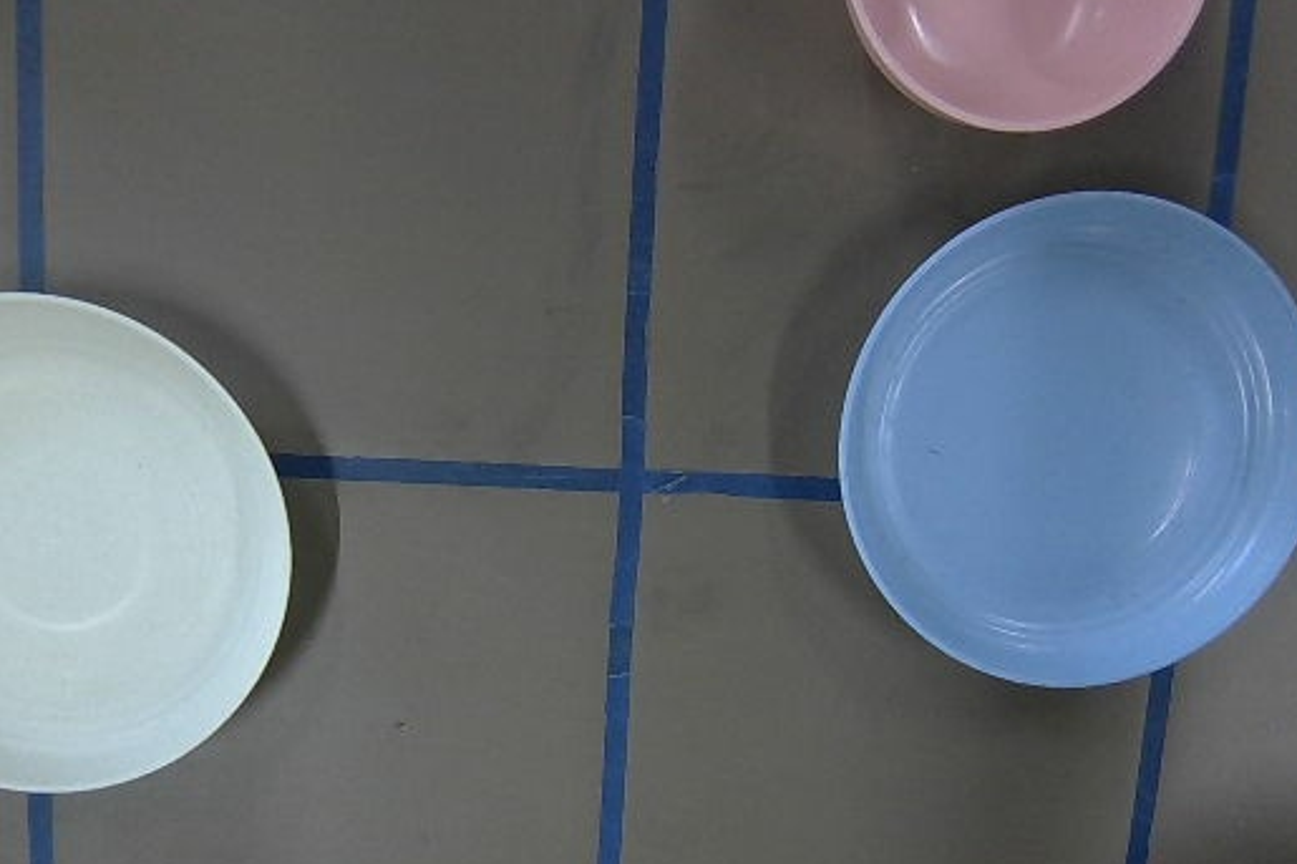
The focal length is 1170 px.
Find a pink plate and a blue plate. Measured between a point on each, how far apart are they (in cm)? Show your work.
Pink plate: pixel (1013, 41), depth: about 46.1 cm
Blue plate: pixel (1081, 457), depth: about 49.4 cm
Difference in the image plane: about 16.6 cm
Depth difference = 49.4 - 46.1 = 3.3 cm
Total distance = sqrt(difference in the image plane^2 + depth difference^2) = sqrt(16.6^2 + 3.3^2) = 16.9 cm
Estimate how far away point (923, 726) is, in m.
0.515
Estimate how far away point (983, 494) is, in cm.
49.5
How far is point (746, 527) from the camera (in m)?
0.498
